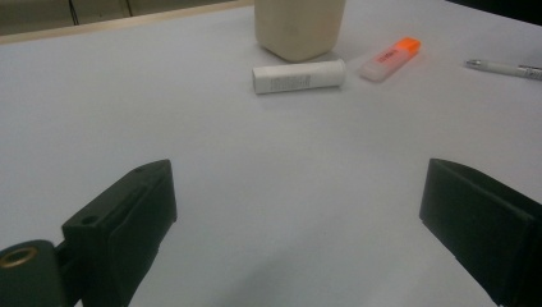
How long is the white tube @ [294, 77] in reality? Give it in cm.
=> 8.8
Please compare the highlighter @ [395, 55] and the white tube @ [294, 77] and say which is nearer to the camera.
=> white tube
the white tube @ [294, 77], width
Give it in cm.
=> 2.3
